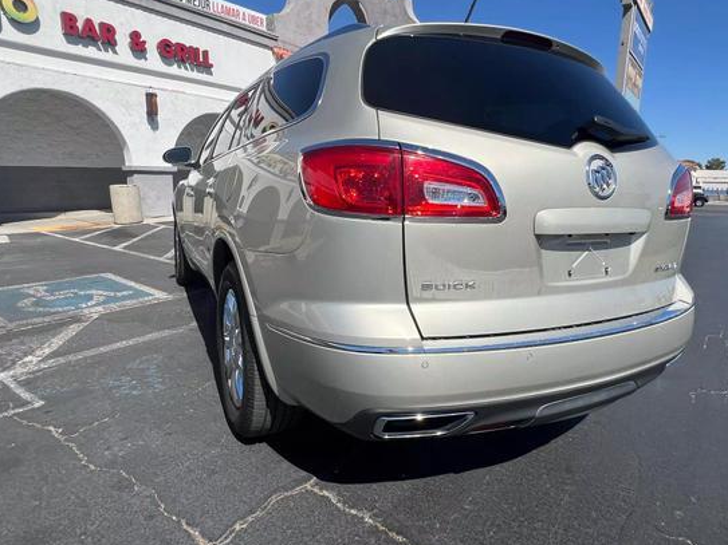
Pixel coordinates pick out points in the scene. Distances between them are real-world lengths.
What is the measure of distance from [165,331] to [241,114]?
6.43ft

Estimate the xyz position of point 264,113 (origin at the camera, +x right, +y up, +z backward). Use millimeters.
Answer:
(-511, 827, -2473)

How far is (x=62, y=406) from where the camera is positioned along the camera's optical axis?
2.72m

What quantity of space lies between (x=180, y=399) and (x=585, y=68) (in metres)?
2.73

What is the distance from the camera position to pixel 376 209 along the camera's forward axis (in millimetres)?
1478

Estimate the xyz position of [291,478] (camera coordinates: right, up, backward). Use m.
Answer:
(-0.31, -0.89, -2.12)

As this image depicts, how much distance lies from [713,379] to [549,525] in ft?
6.63

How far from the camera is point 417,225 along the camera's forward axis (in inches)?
57.9

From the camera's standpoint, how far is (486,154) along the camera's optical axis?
1.53 meters

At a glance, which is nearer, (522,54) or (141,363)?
(522,54)

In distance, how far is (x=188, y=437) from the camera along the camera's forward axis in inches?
95.2

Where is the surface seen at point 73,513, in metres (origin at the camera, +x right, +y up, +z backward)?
(-1.11, -0.92, -1.89)

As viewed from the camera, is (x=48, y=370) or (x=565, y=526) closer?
(x=565, y=526)

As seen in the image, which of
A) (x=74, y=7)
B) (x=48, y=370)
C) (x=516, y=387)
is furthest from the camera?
(x=74, y=7)

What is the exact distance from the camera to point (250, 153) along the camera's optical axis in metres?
2.32

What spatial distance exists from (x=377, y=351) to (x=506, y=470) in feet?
3.71

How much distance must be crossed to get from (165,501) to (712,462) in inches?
95.2

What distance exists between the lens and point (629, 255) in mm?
1878

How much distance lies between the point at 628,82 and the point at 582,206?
68.6 ft

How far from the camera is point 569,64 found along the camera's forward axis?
6.85ft

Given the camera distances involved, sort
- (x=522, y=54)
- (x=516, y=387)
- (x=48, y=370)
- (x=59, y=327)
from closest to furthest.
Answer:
1. (x=516, y=387)
2. (x=522, y=54)
3. (x=48, y=370)
4. (x=59, y=327)

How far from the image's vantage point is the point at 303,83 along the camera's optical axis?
2103 millimetres

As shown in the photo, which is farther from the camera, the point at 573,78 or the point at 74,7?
the point at 74,7
